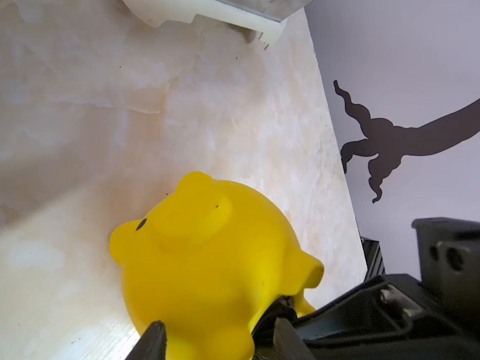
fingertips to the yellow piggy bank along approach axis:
2.2 cm
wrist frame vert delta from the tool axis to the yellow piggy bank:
up 1.8 cm
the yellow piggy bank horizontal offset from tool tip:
left 0.3 cm
